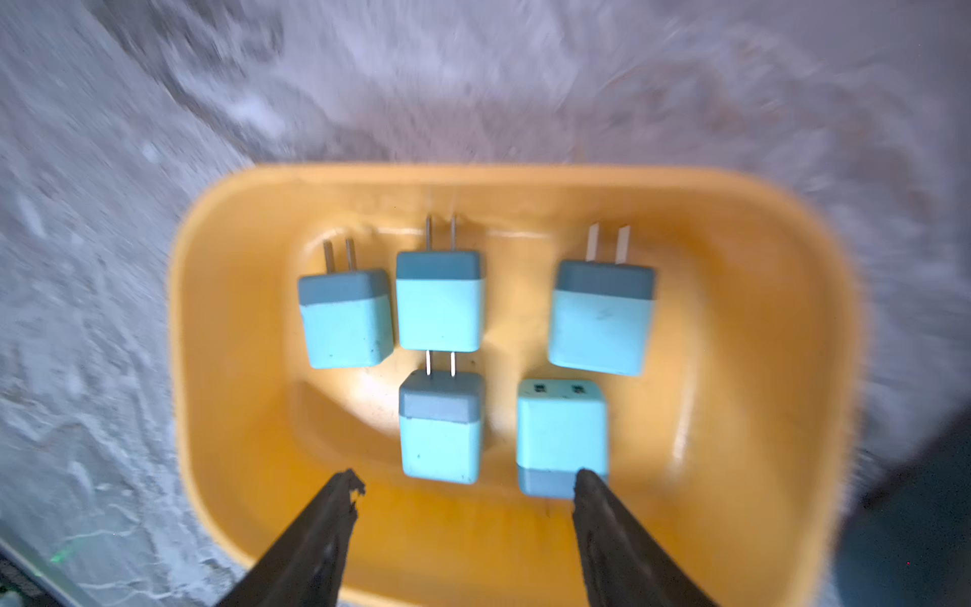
> If a perception system reported the teal plastic plug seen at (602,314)'s side relative to the gripper in the camera view without error, which side would it report, right or left?
Right
> Is the gripper's right side, from the camera's view, the side facing the teal plastic plug?
Yes
